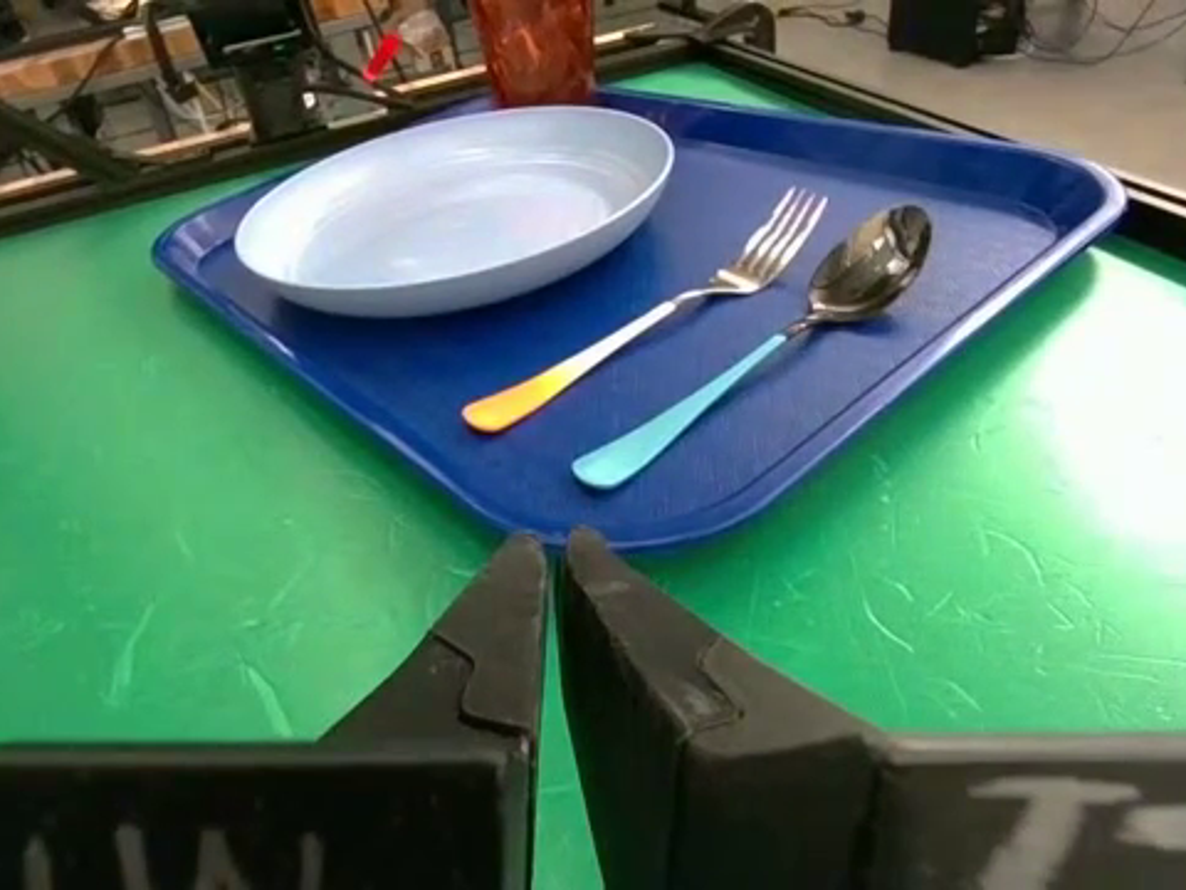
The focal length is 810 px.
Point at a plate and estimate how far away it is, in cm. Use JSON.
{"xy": [468, 208], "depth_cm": 49.3}
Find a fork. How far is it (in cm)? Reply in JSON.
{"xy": [742, 280], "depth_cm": 37.8}
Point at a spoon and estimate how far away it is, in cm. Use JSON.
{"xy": [868, 270], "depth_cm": 34.1}
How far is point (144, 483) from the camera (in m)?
0.35
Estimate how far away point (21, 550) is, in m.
0.33
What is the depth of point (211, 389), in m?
0.40
